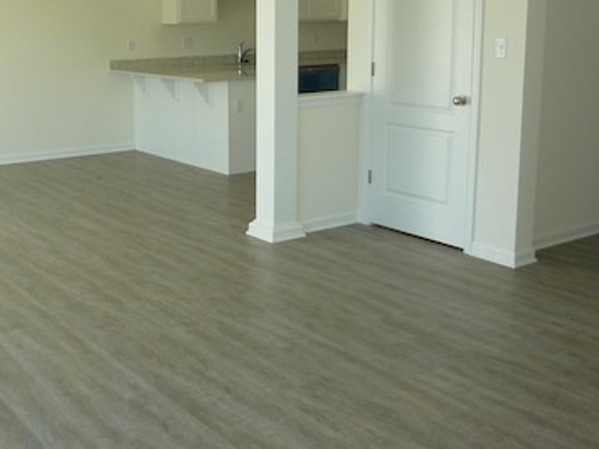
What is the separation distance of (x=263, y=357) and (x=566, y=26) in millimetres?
2834

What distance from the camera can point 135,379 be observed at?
3.40 metres

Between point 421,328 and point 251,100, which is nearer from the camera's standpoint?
point 421,328

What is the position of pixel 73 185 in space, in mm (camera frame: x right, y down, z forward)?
(-1954, -329, 7002)

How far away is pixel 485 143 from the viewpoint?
499 cm

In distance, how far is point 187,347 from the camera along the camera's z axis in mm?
3728

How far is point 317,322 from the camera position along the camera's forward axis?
4071 millimetres

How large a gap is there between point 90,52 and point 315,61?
2.57 metres

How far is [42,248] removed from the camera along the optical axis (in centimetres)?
517

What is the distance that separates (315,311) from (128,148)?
5.09 metres

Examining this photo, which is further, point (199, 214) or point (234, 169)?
point (234, 169)

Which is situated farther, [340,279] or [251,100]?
[251,100]

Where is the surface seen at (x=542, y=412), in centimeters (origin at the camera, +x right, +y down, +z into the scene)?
(88, 69, 323)

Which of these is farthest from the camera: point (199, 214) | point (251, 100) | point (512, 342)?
point (251, 100)

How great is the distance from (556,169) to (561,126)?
0.26 m

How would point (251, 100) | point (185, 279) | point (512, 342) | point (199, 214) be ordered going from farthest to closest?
point (251, 100), point (199, 214), point (185, 279), point (512, 342)

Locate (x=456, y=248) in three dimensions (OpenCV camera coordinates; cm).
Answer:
(97, 14, 532)

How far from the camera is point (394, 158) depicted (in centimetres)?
561

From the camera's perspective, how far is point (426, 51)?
17.1ft

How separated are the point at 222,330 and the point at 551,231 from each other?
2.45 metres

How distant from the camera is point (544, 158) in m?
5.17

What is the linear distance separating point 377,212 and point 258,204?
869 mm

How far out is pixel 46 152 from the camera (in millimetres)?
8201
